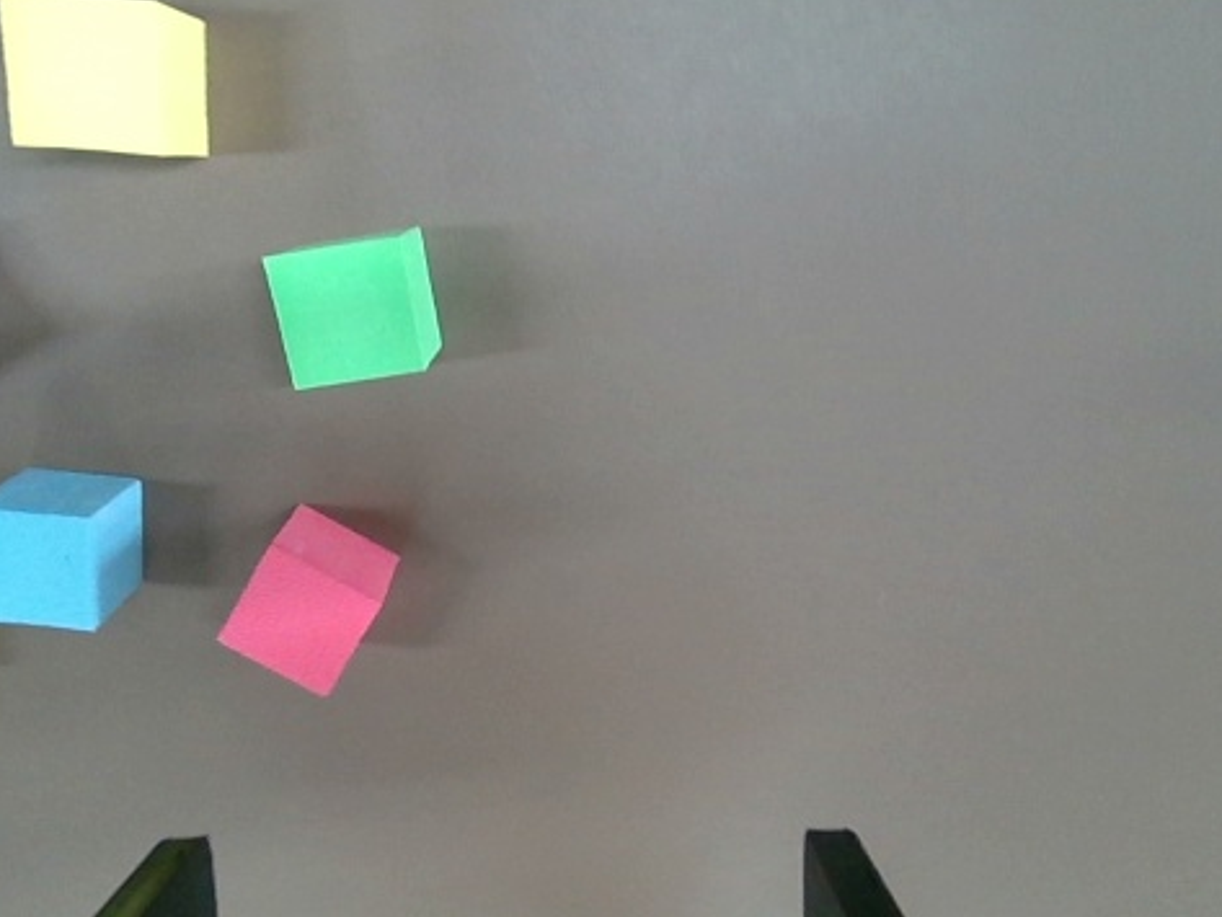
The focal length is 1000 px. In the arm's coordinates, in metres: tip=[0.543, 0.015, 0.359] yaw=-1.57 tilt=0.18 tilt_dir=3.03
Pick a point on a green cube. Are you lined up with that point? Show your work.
Green cube: pixel (352, 306)
Spot straight below the gripper: (563, 396)
Error right in the image ≈ -0.091 m
Error up in the image ≈ 0.053 m
Image right, in the arm's axes = (cos(yaw), sin(yaw)) = (cos(-1.57), sin(-1.57)) = (0.001, -1.000)
Image up, in the arm's axes = (-sin(yaw), cos(yaw)) = (1.000, 0.001)
Move = error right × image right + error up × image up = -0.091 × (0.001, -1.000) + 0.053 × (1.000, 0.001) = (0.053, 0.091) m
Target = tip + move = (0.543, 0.015) + (0.053, 0.091) = (0.596, 0.106) m
Distance to move = √(0.053² + 0.091²) = 0.105 m
Lined up (within 0.02 m)? 0.105 ≥ 0.02, so no
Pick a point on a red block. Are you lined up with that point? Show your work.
Red block: pixel (308, 600)
Spot straight below the gripper: (563, 396)
Error right in the image ≈ -0.122 m
Error up in the image ≈ -0.087 m
Image right, in the arm's axes = (cos(yaw), sin(yaw)) = (cos(-1.57), sin(-1.57)) = (0.001, -1.000)
Image up, in the arm's axes = (-sin(yaw), cos(yaw)) = (1.000, 0.001)
Move = error right × image right + error up × image up = -0.122 × (0.001, -1.000) + (-0.087) × (1.000, 0.001) = (-0.087, 0.122) m
Target = tip + move = (0.543, 0.015) + (-0.087, 0.122) = (0.456, 0.137) m
Distance to move = √((-0.087)² + 0.122²) = 0.150 m
Lined up (within 0.02 m)? 0.150 ≥ 0.02, so no
